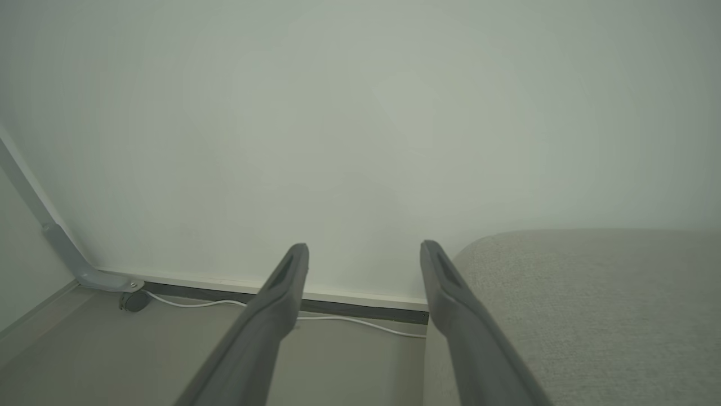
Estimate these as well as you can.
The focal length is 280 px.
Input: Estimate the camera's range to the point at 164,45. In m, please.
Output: Approximately 0.43 m.
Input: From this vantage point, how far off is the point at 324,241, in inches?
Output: Approximately 23 in.
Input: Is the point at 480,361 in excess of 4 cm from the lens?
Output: Yes.
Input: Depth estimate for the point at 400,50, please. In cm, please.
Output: Approximately 37 cm.
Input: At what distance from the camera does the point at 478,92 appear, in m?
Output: Approximately 0.38 m.
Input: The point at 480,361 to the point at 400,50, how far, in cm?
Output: Approximately 41 cm.
